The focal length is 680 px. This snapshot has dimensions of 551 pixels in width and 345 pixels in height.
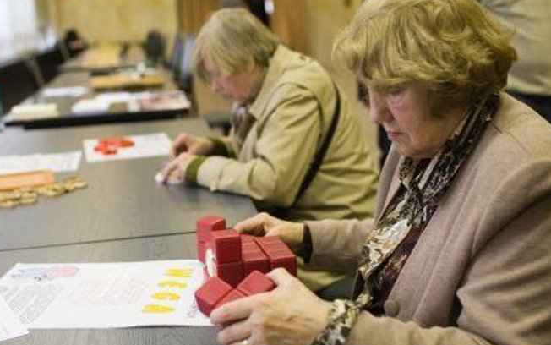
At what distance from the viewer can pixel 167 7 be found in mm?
14047

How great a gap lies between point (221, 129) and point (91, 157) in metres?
2.07

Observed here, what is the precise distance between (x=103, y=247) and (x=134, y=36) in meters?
13.1

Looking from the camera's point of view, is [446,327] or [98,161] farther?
[98,161]

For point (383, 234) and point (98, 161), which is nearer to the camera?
point (383, 234)

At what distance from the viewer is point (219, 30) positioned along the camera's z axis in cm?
211

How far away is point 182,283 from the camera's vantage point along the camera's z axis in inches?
51.1

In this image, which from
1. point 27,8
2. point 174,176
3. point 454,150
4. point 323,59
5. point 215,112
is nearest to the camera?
point 454,150

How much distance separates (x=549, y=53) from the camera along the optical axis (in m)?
2.70

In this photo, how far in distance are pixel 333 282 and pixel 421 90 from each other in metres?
0.87

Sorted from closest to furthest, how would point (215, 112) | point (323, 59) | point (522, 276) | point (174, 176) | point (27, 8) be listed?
point (522, 276)
point (174, 176)
point (215, 112)
point (27, 8)
point (323, 59)

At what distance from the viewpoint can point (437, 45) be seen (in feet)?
3.29

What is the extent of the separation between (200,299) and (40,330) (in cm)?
27

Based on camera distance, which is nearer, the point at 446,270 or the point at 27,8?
the point at 446,270

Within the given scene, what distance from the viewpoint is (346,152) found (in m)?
2.07

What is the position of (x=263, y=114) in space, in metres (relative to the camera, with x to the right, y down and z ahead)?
(-0.04, -0.17, 2.05)

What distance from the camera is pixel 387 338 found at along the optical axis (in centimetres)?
93

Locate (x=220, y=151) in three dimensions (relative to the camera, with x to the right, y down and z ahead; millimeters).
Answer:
(-197, -75, 2467)

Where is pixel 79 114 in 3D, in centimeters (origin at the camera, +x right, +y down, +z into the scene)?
(-102, -30, 353)

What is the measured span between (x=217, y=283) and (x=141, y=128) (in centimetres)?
206

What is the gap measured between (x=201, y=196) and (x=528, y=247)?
118 centimetres

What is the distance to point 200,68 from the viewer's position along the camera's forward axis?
7.30 ft

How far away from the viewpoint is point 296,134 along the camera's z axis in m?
1.95
